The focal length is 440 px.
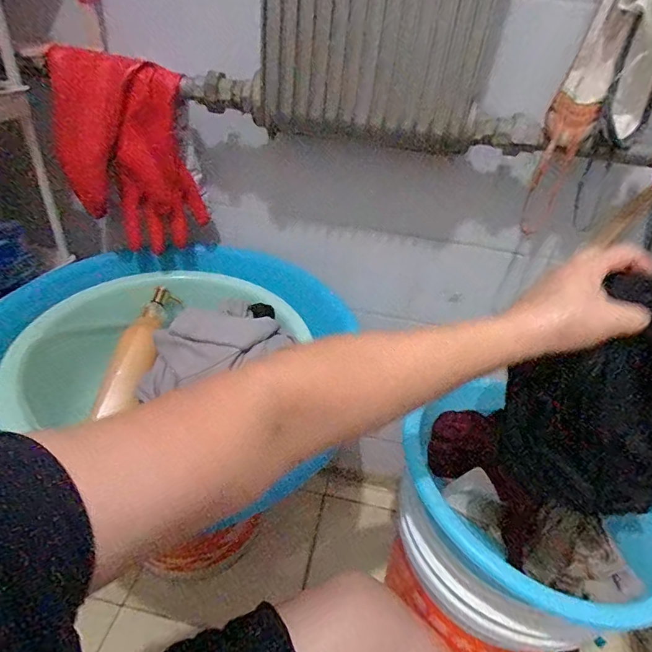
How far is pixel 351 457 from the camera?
3.226 ft

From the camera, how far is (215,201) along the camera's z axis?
68.3 cm

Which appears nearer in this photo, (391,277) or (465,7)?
(465,7)

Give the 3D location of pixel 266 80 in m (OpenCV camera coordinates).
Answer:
(-0.066, -0.272, 0.488)

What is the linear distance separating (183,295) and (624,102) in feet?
2.001

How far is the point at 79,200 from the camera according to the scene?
0.587m

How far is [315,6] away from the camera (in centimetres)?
45.6

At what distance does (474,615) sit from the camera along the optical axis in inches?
20.89

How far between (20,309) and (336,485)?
704 mm

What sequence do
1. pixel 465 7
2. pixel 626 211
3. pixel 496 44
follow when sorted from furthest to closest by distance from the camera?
pixel 626 211 → pixel 496 44 → pixel 465 7

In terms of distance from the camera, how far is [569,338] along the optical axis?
1.129 ft

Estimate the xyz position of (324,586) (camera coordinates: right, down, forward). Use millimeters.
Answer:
(-2, 333, 563)

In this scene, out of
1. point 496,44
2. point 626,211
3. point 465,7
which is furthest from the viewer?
point 626,211

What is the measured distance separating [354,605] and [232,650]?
15.5 centimetres

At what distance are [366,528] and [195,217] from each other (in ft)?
2.425

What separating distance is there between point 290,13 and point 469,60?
19.3cm

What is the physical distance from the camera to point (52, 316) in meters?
0.588

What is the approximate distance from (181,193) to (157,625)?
73.0 centimetres

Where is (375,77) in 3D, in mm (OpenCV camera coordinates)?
(55, -273, 483)

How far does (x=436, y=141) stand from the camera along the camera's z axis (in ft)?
1.707

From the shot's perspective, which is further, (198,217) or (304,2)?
(198,217)

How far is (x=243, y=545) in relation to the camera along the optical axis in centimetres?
82.7
